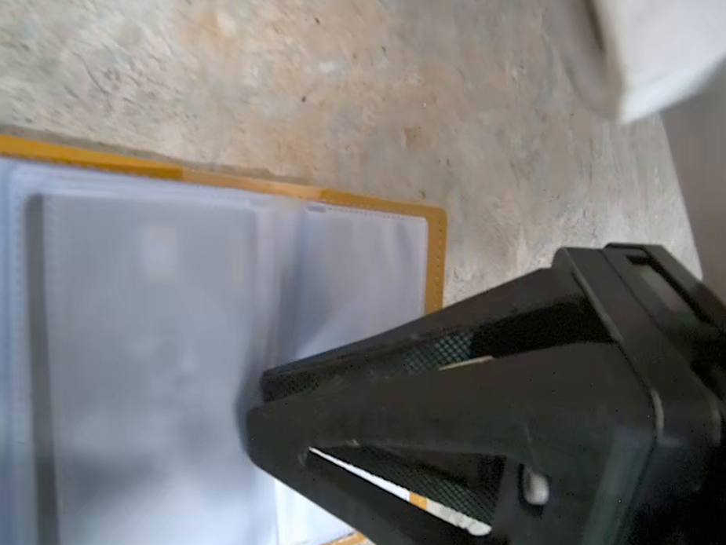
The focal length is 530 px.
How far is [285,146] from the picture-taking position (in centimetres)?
14.3

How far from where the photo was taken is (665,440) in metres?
0.086

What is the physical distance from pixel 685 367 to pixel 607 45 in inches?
1.99

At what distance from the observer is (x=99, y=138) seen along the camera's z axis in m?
0.106

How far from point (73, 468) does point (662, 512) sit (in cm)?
11.0

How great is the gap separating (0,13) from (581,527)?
133 mm

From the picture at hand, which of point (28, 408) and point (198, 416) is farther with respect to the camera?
point (198, 416)

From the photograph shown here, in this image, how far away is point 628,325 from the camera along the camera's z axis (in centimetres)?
10.7

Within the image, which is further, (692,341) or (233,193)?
(233,193)

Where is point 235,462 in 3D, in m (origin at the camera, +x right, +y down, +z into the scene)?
(-0.035, 0.048, 0.133)

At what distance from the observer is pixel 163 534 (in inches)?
4.68

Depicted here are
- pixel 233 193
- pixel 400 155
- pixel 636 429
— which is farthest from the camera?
pixel 400 155

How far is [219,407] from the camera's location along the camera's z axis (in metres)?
0.129

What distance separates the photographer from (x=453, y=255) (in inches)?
8.02

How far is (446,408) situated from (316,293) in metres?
0.065

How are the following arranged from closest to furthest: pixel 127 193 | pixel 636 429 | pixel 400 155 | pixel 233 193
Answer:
pixel 636 429 → pixel 127 193 → pixel 233 193 → pixel 400 155

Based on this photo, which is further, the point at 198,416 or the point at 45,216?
the point at 198,416

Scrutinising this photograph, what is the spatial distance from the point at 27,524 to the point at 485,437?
0.304 ft

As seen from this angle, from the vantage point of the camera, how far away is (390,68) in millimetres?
173

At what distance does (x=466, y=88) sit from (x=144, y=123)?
12.8cm

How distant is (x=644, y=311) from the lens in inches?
4.40

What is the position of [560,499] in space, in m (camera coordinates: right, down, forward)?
(0.032, 0.035, 0.091)

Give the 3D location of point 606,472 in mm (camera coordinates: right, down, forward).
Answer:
(36, 29, 86)
